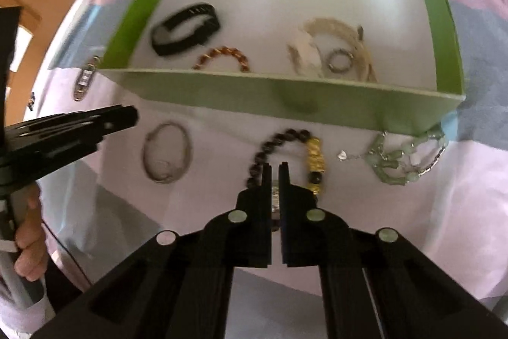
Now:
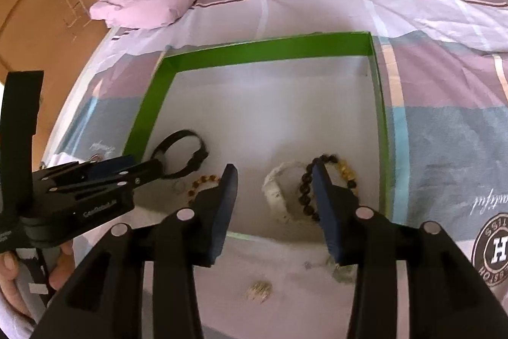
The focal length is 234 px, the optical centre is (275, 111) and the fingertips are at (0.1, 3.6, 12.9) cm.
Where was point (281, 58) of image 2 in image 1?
out of view
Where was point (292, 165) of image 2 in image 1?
[327, 23]
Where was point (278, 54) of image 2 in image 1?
out of view
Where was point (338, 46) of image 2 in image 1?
out of view
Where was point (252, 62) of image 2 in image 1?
out of view
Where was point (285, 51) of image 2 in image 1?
out of view
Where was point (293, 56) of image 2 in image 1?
out of view
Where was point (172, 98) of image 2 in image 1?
out of view
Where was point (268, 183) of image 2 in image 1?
[297, 33]
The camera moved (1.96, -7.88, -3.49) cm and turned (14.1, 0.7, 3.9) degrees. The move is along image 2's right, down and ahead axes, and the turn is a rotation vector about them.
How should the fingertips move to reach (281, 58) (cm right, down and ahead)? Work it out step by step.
Match in image 1: out of view, so can't triangulate
Depth ≈ 27.7 cm
Right of the camera = (x − centre x) × depth ÷ focal length = (281 − 275) × 27.7 ÷ 234 = 0.7 cm
Down from the camera = (y − centre y) × depth ÷ focal length = (58 − 111) × 27.7 ÷ 234 = -6.3 cm
Offset = (right, down, depth) − fingertips = (0.7, -6.3, 27.7) − (0.1, 3.6, 12.9) = (0.6, -9.9, 14.8) cm
If I closed now, would that point be between the fingertips? no
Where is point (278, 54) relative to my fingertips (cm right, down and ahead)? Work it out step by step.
Match in image 1: out of view, so can't triangulate
Depth ≈ 27.2 cm
Right of the camera = (x − centre x) × depth ÷ focal length = (278 − 275) × 27.2 ÷ 234 = 0.3 cm
Down from the camera = (y − centre y) × depth ÷ focal length = (54 − 111) × 27.2 ÷ 234 = -6.6 cm
Offset = (right, down, depth) − fingertips = (0.3, -6.6, 27.2) − (0.1, 3.6, 12.9) = (0.2, -10.2, 14.3) cm
If I closed now, would that point be between the fingertips? no
